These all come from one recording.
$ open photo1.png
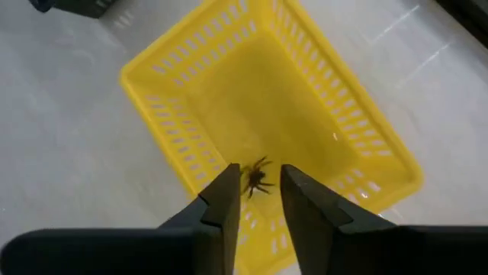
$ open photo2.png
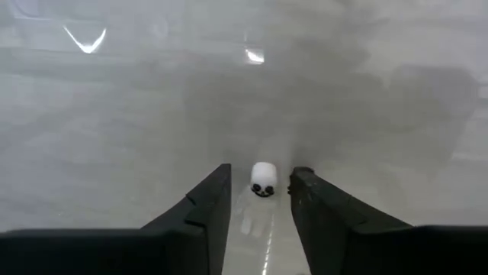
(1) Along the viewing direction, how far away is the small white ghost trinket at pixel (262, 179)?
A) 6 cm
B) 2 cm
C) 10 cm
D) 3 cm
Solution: C
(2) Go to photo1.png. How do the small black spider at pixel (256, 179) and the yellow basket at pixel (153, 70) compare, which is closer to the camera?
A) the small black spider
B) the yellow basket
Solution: B
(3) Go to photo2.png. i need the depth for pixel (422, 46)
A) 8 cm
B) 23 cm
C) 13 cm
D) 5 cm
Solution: A
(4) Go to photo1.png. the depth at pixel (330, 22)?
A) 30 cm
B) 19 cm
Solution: B
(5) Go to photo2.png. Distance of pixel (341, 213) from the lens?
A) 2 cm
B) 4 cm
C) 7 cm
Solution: C
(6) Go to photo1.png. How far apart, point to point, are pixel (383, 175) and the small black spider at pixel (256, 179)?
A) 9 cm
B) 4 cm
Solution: A
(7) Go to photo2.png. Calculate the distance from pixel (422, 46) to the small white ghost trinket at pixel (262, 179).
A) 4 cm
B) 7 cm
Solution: B
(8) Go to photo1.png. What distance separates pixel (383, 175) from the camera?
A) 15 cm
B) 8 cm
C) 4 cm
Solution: A
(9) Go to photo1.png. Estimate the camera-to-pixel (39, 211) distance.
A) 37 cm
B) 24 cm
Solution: B
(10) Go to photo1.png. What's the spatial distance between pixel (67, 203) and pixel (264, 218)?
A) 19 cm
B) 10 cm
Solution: A
